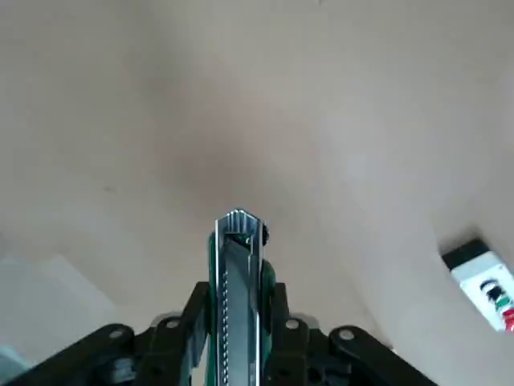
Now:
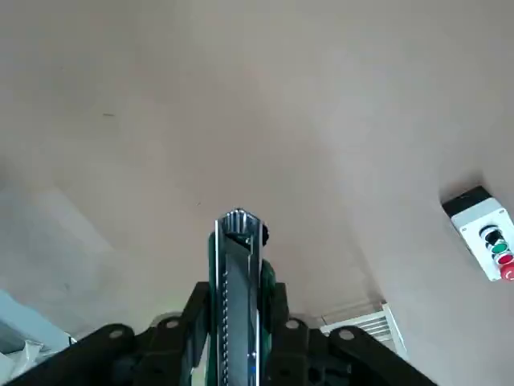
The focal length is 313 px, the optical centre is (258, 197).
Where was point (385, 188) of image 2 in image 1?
[382, 243]
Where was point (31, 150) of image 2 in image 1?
[31, 219]
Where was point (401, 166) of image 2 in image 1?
[397, 223]
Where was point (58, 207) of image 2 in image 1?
[58, 269]
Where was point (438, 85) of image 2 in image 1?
[430, 148]
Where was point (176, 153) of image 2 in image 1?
[173, 218]
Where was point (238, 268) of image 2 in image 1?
moved
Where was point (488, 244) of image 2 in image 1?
[490, 298]
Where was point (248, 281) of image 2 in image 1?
moved
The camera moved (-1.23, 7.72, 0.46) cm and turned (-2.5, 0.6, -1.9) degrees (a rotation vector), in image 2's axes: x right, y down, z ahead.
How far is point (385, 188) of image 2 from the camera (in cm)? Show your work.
Same point in image 1: (382, 243)
Lens distortion: small
Corrected for the turn = (382, 243) rotated by (2.5, -0.6, 1.9) degrees = (376, 233)
Disparity in y = 233 - 188 = 45 px
Pixels from centre = 233 - 197 = 36 px
Depth = (focal length * move down - pixels from centre * move ahead) / disparity = (313 * 7.72 - 36 * 0.46) / 45 = (2416.36 - 16.56) / 45 = 2399.8 / 45 = 53.3 cm
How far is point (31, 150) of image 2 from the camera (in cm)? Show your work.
Same point in image 1: (31, 219)
Lens distortion: small
Corrected for the turn = (31, 219) rotated by (2.5, -0.6, 1.9) degrees = (26, 198)
Disparity in y = 198 - 150 = 48 px
Pixels from centre = 198 - 197 = 1 px
Depth = (focal length * move down - pixels from centre * move ahead) / disparity = (313 * 7.72 - 1 * 0.46) / 48 = (2416.36 - 0.46) / 48 = 2415.9 / 48 = 50.3 cm
